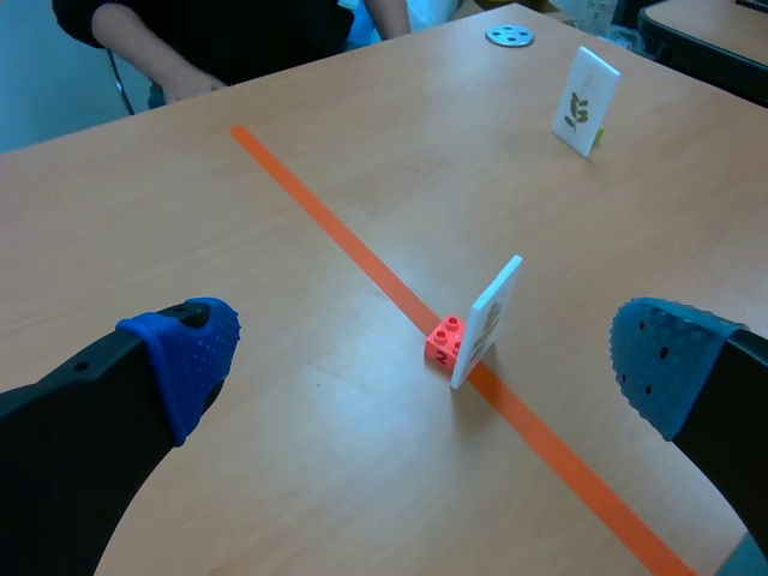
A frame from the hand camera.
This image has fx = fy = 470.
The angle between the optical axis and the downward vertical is 39°.
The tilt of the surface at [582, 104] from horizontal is 85°.
